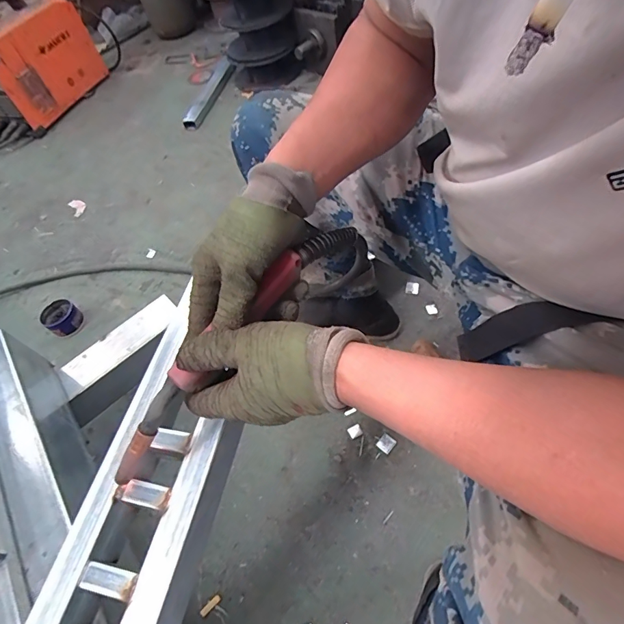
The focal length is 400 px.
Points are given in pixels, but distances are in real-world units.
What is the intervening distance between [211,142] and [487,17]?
1257 millimetres

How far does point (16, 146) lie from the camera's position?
1472 millimetres

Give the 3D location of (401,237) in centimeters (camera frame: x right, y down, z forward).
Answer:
(11.4, -9.5, 51.2)

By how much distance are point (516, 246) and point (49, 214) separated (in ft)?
4.436

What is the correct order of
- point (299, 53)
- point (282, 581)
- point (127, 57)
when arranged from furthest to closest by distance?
point (127, 57)
point (299, 53)
point (282, 581)

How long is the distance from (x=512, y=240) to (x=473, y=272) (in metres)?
0.132

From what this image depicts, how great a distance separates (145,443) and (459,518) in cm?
49.9

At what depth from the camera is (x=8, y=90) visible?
1.401m

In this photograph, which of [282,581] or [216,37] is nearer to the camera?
[282,581]

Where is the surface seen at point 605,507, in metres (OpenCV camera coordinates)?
(0.131, 0.087, 0.180)

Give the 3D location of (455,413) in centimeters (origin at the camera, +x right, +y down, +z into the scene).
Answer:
(8.1, 5.7, 22.7)

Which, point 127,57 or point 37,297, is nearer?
point 37,297

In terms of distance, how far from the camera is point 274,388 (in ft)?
0.900

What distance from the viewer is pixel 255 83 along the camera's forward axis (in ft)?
4.844

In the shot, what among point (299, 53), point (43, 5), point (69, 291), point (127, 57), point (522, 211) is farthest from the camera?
point (127, 57)

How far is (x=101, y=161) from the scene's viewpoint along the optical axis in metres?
1.369

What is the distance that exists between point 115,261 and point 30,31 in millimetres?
1054

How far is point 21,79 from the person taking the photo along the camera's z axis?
141.5cm

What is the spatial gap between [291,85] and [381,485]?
1.362 m

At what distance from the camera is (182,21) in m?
1.926

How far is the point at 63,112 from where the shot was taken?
5.140ft

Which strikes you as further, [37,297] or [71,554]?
[37,297]

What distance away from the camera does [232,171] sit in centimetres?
118.8
